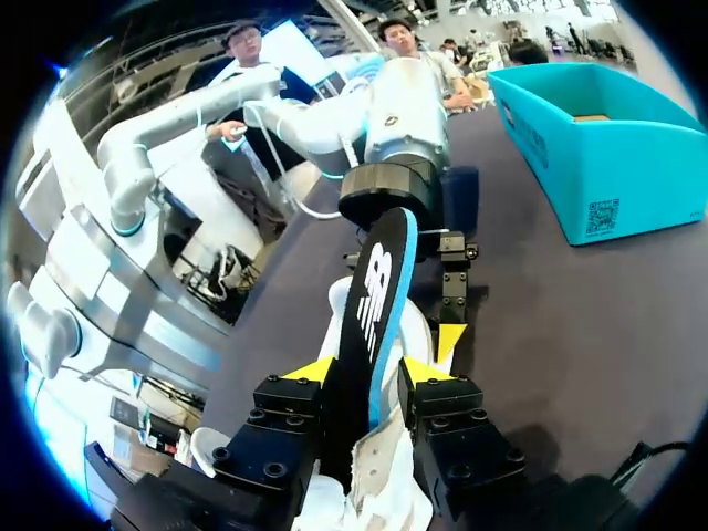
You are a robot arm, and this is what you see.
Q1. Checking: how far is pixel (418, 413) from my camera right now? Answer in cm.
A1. 7.3 cm

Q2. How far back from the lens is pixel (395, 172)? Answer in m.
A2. 0.156 m

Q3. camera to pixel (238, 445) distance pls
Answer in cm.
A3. 4.8 cm

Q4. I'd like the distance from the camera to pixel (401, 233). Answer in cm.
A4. 10.7 cm

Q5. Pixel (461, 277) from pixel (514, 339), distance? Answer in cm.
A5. 8.0 cm

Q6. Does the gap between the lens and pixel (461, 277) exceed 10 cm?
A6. yes

